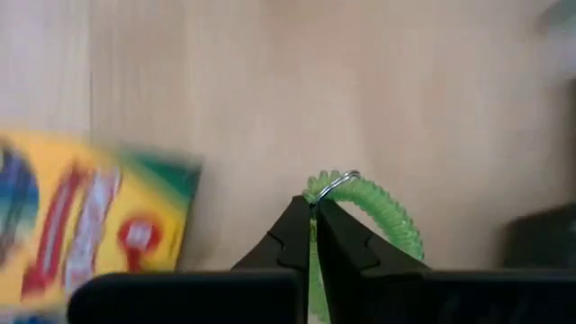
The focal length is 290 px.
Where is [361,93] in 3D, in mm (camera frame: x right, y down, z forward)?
(44, -40, 174)

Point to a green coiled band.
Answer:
[382, 214]

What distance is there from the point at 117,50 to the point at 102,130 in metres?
0.044

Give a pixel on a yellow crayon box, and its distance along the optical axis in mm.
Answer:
(85, 224), 125 mm

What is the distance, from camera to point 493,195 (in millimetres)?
177

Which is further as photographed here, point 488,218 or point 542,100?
point 542,100

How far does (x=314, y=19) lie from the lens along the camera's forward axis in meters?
0.178

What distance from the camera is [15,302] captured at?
116 mm

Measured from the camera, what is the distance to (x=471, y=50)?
0.195 m

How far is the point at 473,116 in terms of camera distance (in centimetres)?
18.5

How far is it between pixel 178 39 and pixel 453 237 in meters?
0.191

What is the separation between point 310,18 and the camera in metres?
0.178

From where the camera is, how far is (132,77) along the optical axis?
0.152m

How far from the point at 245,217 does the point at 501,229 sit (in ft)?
0.498

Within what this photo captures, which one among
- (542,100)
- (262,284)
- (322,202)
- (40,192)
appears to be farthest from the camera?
(542,100)

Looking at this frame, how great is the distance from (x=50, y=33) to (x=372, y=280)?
0.188 m

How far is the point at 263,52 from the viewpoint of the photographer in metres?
0.168

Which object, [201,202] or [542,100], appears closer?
[201,202]

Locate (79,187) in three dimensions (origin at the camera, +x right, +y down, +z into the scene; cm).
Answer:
(-9.1, 1.2, 12.8)

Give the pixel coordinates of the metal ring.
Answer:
(335, 183)
